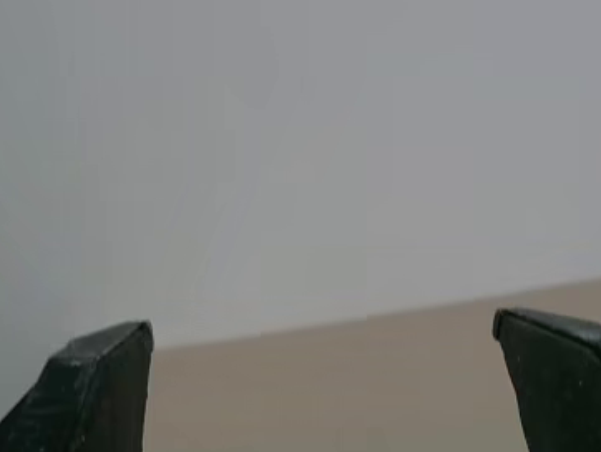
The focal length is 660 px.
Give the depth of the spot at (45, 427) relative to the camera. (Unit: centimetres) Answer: 6.4 cm.
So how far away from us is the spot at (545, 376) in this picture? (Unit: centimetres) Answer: 9.0 cm.
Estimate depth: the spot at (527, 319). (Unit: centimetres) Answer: 9.9 cm.
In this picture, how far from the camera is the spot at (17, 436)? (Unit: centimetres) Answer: 6.3 cm.
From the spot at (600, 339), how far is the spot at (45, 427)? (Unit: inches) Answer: 2.5 in.
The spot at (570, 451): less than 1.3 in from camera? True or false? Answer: False.
